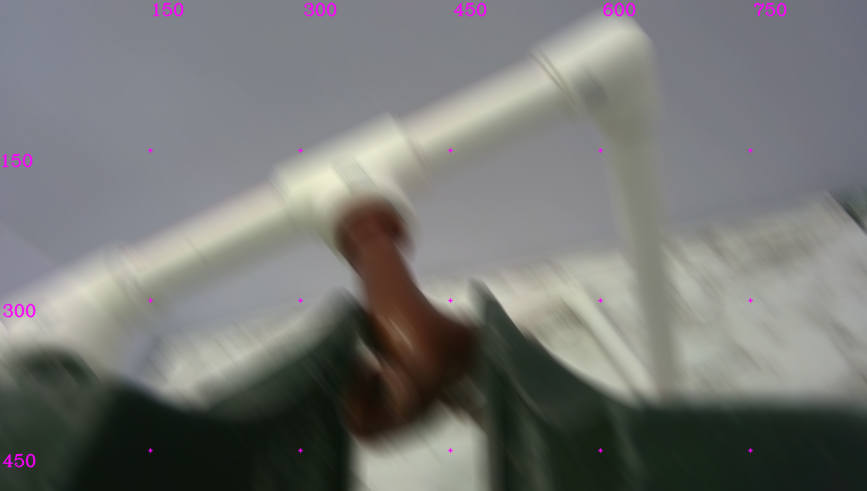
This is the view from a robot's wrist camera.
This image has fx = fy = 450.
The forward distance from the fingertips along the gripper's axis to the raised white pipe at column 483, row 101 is 98 millimeters.
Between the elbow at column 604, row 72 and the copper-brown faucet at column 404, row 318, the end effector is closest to the copper-brown faucet.
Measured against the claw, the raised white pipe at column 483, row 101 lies right.
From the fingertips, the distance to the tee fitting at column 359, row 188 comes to 55 millimeters.
